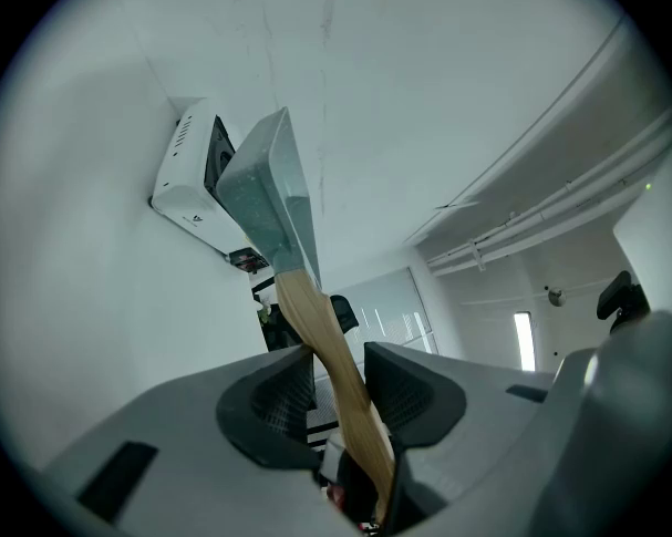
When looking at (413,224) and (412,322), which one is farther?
(412,322)

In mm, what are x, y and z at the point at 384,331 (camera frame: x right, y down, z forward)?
(713, 932, 2324)

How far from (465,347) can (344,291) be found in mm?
2349

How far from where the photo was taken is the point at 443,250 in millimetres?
2603

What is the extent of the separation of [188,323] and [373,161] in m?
0.696

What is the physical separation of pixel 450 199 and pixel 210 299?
5.103 ft

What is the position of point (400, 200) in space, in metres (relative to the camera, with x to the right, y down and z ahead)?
(0.390, -0.411, 0.934)

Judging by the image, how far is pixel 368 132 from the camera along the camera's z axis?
16.34 inches

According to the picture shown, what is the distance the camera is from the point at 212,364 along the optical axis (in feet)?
0.687

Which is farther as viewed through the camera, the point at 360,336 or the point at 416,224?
the point at 360,336

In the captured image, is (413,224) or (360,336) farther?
(360,336)

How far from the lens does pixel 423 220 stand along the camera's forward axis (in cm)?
145.7

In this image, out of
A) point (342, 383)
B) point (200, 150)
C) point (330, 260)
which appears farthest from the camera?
point (330, 260)

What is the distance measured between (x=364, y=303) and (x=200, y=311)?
2286mm

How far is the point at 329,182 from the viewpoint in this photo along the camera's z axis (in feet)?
1.963

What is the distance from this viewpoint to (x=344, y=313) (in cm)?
126.6

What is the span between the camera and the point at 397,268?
2.508 meters

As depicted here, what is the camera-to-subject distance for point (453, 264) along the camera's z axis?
2.203m

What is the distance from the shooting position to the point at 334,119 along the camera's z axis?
348 mm

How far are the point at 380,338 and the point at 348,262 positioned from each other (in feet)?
3.952

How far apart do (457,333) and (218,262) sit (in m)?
3.270

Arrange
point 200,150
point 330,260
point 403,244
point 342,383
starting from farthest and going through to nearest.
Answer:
point 403,244 → point 330,260 → point 200,150 → point 342,383

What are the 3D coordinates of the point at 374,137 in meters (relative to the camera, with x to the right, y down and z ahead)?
(0.122, -0.415, 0.441)
